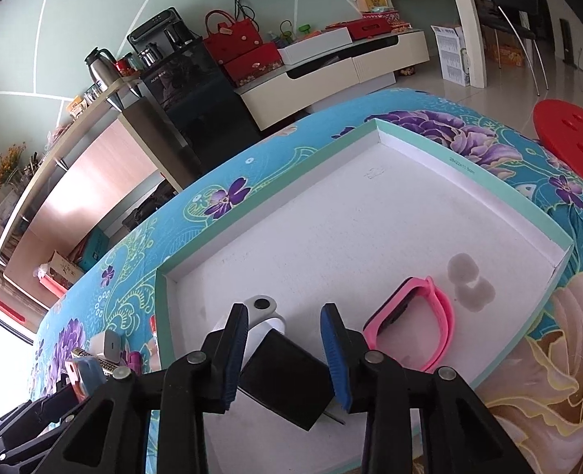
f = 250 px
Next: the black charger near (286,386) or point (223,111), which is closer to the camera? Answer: the black charger near (286,386)
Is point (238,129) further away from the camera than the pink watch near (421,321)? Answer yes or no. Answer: yes
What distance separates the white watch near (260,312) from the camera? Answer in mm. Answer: 142 millimetres
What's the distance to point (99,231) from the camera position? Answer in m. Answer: 1.438 metres
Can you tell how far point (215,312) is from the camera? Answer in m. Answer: 0.209 metres
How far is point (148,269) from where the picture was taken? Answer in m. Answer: 0.290 metres
